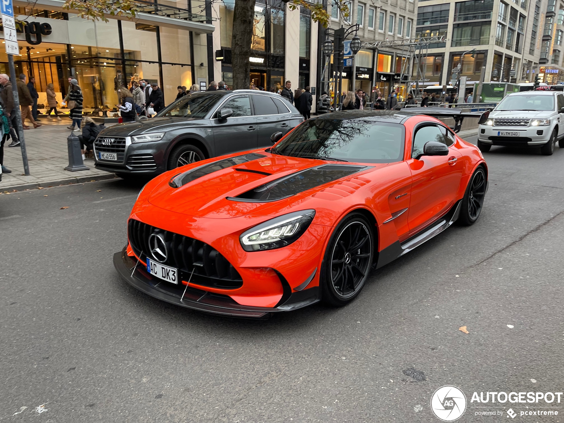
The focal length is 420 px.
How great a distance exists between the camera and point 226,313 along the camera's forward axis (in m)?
2.82

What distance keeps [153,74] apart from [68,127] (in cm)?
631

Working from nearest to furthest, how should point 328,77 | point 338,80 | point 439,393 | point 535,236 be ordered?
point 439,393, point 535,236, point 338,80, point 328,77

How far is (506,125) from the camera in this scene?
12.2 m

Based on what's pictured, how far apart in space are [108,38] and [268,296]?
20.2 m

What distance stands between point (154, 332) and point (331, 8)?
3726cm

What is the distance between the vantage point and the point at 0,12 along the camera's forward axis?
7.63 meters

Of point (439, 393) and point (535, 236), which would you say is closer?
point (439, 393)

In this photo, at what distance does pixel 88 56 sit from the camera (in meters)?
19.3

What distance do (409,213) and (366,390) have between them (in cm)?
203

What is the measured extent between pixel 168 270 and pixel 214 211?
54 cm

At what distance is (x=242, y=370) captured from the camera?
264cm

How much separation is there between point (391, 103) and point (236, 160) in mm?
18167

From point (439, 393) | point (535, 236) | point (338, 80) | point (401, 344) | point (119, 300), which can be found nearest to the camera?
point (439, 393)

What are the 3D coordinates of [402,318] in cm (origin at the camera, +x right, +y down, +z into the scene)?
(94, 83, 329)

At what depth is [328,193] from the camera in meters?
3.30

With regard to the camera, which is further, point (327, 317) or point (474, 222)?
point (474, 222)

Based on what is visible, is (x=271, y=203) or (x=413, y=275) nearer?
(x=271, y=203)

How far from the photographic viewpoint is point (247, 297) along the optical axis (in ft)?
9.50

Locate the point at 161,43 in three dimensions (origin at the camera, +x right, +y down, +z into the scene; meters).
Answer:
(-6.08, -8.48, 21.31)

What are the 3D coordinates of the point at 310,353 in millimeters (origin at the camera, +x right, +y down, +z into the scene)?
(192, 949, 2818)

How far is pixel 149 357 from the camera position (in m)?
2.76

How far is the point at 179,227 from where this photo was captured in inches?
120
